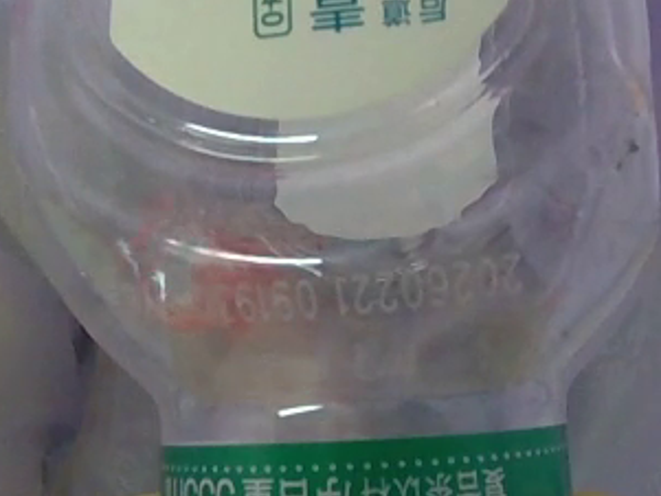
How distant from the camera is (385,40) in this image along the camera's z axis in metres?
0.078

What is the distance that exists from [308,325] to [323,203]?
0.011 m

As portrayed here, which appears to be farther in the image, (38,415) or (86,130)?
(38,415)

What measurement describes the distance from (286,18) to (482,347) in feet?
0.115

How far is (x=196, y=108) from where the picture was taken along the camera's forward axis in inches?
3.22

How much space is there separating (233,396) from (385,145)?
0.026 meters

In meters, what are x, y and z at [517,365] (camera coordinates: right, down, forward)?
(0.017, 0.011, 0.077)

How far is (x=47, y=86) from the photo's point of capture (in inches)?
3.50

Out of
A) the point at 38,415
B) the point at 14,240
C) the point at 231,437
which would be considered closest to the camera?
the point at 231,437

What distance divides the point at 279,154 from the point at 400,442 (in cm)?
2.8

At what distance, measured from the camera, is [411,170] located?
0.256ft

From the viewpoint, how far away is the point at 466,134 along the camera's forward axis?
0.079 meters

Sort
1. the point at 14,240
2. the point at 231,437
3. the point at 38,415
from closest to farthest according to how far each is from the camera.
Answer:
the point at 231,437 < the point at 14,240 < the point at 38,415

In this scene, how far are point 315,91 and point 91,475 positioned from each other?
338 millimetres

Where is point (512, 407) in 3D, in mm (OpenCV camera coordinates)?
(16, 14, 74)

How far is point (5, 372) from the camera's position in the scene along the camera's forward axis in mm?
323

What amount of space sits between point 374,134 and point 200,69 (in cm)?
1.8

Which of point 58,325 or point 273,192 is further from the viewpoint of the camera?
point 58,325

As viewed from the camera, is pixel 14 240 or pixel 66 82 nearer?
pixel 66 82

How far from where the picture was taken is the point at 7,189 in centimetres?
30.3

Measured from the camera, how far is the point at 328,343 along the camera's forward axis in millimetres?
75

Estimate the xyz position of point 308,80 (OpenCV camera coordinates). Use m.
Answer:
(-0.002, -0.016, 0.079)

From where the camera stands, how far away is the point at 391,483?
0.226 ft
